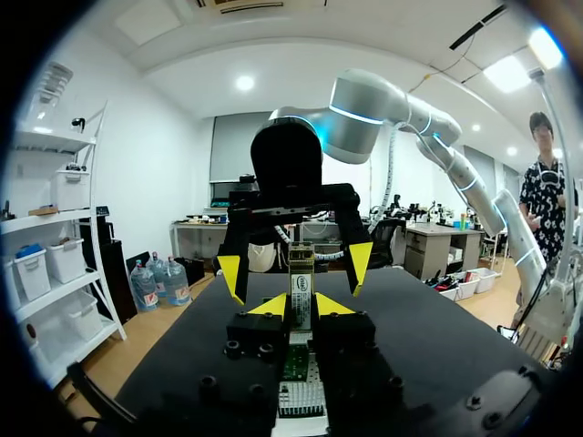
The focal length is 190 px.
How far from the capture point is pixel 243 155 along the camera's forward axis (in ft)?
9.816

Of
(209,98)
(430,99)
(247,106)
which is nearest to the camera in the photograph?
(430,99)

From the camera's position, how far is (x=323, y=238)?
2.777m

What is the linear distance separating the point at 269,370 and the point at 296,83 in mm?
2689

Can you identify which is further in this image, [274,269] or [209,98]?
[209,98]

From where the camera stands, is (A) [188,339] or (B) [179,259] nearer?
(A) [188,339]

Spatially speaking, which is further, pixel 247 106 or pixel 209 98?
pixel 247 106

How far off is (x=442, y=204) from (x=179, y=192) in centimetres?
422.0

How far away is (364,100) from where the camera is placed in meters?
0.243

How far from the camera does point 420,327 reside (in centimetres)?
30.4

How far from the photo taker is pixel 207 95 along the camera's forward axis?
2024 millimetres

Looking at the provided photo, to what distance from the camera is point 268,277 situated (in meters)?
0.626

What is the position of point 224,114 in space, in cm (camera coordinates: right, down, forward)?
(-131.5, -188.1, 275.3)

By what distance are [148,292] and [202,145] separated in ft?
8.662

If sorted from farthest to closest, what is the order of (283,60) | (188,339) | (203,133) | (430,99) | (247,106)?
(203,133) → (247,106) → (430,99) → (283,60) → (188,339)

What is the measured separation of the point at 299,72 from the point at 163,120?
187.4cm

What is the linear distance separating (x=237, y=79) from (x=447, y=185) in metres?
3.528

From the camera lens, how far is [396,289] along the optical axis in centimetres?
50.1

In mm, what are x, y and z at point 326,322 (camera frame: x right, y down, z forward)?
(12, 47, 81)

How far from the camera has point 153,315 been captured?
121.2cm

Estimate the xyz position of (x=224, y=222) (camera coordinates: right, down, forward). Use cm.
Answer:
(-104.0, -0.2, 248.8)

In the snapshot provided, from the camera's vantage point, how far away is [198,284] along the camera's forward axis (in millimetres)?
2091

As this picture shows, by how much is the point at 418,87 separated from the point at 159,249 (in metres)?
3.951
